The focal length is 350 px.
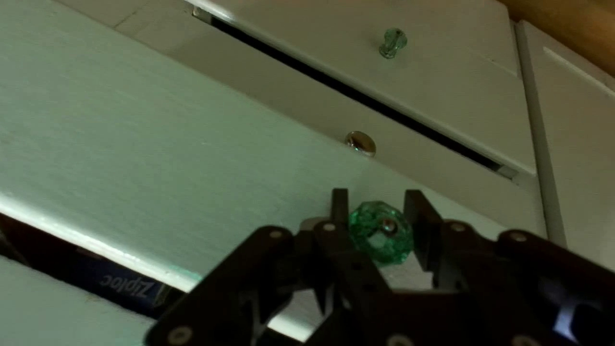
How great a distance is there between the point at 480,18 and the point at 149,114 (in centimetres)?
61.7

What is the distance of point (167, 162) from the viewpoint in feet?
0.556

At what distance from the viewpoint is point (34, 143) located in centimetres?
15.4

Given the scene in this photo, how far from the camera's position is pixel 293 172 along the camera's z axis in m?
0.182

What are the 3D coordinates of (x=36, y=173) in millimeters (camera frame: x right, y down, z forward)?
(-114, 0, 148)

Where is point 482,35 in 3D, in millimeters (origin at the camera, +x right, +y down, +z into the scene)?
(280, -225, 571)

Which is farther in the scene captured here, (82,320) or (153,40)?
(153,40)

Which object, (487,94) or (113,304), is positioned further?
(487,94)

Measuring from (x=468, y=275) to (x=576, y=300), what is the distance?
1.37 inches

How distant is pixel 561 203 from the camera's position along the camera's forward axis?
414mm

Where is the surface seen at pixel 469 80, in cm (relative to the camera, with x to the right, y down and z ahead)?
(21.6, -12.7, 47.7)

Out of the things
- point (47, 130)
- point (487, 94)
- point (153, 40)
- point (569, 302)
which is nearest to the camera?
point (569, 302)

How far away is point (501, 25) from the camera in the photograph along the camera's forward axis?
62.3 cm

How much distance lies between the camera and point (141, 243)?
5.80 inches

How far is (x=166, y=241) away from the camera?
0.151 metres

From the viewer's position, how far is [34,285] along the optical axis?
8.41 inches

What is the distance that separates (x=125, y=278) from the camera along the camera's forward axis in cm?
23.3

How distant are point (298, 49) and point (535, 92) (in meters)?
0.394

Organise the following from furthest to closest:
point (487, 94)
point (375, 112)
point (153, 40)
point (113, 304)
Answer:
1. point (487, 94)
2. point (375, 112)
3. point (153, 40)
4. point (113, 304)

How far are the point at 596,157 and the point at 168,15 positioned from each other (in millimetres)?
603

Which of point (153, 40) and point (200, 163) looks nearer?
point (200, 163)

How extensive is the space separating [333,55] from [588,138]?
1.437 feet

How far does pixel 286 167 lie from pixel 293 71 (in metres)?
0.223
